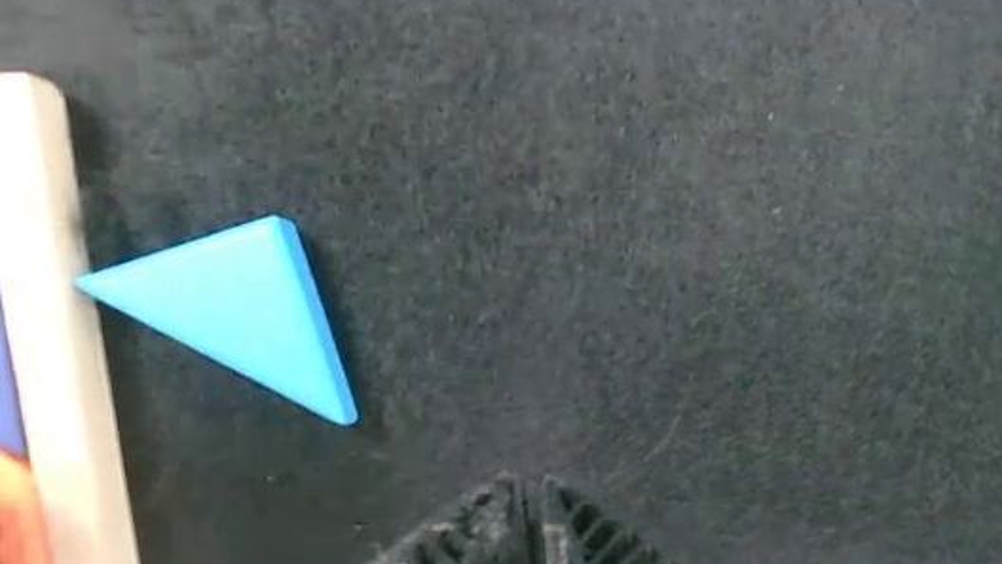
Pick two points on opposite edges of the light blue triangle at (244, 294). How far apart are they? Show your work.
Actual size ≈ 2.5 cm
Endpoints: (211, 360), (284, 218)
Size in the image = sqrt((284 - 211)^2 + (360 - 218)^2) = 160 px
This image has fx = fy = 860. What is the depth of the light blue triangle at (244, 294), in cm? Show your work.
Depth = focal length * actual size / size in the image = 860 * 2.5 / 160 = 13.4 cm
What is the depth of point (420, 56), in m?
0.139
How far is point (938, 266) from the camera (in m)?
0.141
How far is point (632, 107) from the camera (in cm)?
13.9
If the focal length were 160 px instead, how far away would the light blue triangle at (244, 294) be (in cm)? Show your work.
Depth = focal length * actual size / size in the image = 160 * 2.5 / 160 = 2.5 cm
